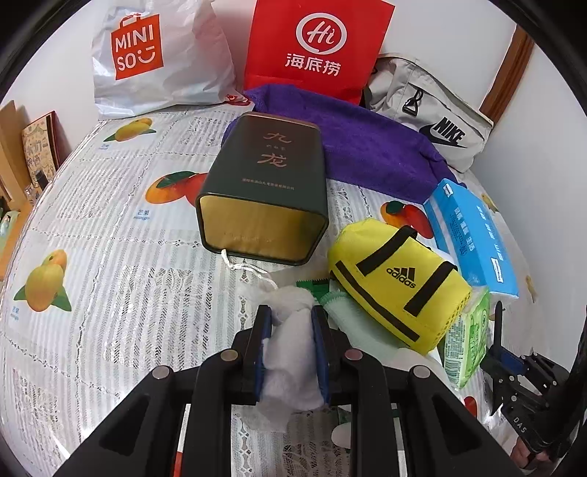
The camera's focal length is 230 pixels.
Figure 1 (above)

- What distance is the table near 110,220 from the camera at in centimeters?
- 15.7 centimeters
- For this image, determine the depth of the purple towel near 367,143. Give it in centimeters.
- 31.9 centimeters
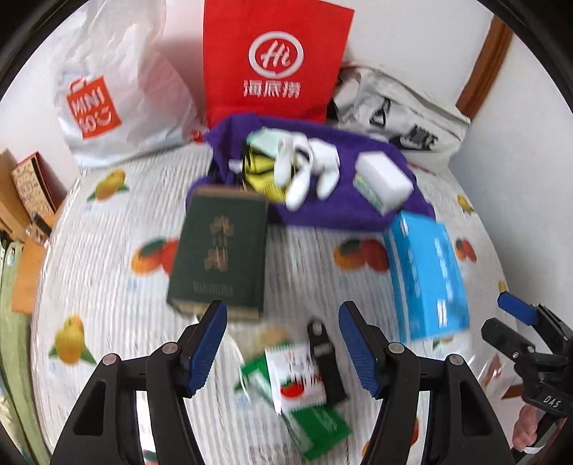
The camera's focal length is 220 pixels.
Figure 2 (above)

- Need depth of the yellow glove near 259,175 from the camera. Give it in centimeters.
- 26.3 centimeters
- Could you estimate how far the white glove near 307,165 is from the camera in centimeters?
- 23.7 centimeters
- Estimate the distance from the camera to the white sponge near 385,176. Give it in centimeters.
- 26.9 centimeters
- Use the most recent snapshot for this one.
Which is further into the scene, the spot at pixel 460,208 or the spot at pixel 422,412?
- the spot at pixel 460,208
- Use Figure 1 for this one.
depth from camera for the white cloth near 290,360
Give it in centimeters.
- 8.4 centimeters
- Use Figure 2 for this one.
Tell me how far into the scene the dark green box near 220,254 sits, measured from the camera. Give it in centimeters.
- 17.5 centimeters
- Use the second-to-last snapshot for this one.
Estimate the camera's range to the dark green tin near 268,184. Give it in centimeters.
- 12.7 centimeters
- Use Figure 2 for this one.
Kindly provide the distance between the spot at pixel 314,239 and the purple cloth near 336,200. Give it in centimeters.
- 7.7 centimeters
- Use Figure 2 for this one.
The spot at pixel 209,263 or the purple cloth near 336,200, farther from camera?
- the purple cloth near 336,200
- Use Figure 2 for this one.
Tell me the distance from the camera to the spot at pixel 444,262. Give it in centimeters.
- 21.5 centimeters
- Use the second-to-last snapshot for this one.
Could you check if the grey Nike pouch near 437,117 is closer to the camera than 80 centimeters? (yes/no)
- yes
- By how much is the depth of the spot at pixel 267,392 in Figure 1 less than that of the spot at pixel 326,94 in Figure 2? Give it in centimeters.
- 24.8 centimeters
